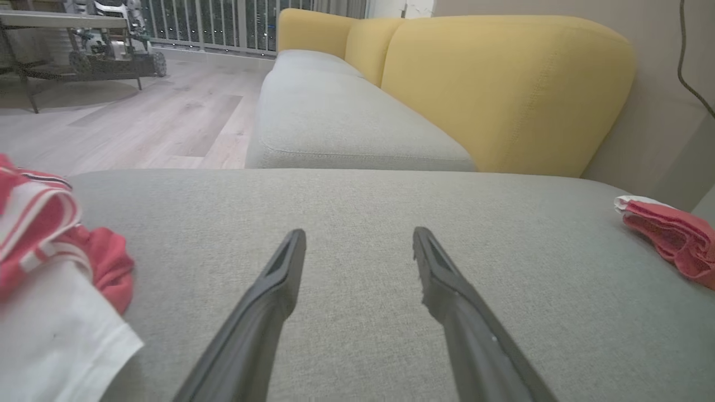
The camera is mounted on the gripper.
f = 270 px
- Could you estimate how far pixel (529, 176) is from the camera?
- It's about 53.9 cm away.
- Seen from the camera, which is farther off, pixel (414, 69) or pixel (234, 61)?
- The more distant is pixel (234, 61).
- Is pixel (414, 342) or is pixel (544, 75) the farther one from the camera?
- Pixel (544, 75) is the farther one.
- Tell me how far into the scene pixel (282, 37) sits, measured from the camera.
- Its depth is about 250.6 cm.
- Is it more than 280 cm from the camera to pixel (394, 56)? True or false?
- False
